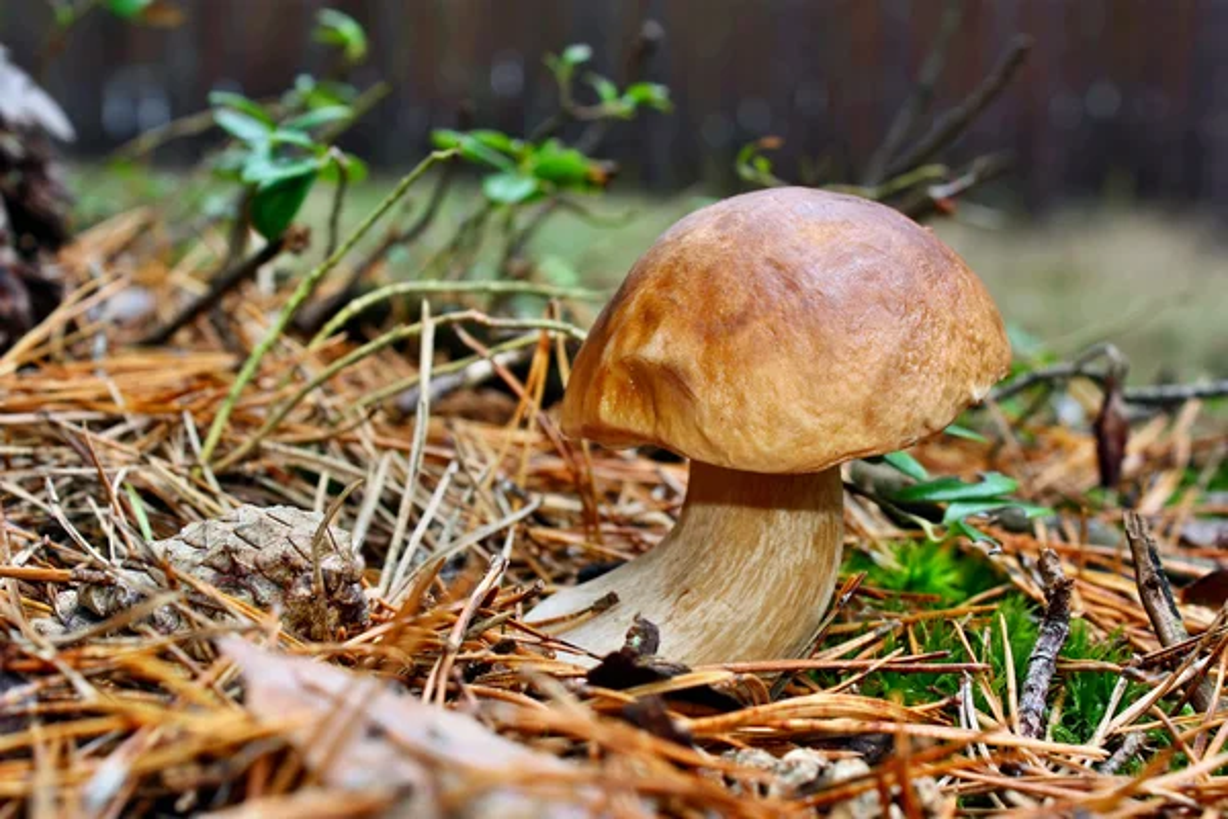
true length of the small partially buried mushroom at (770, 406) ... 10 cm
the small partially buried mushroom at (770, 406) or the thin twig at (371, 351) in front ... the small partially buried mushroom
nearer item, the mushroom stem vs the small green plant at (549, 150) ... the mushroom stem
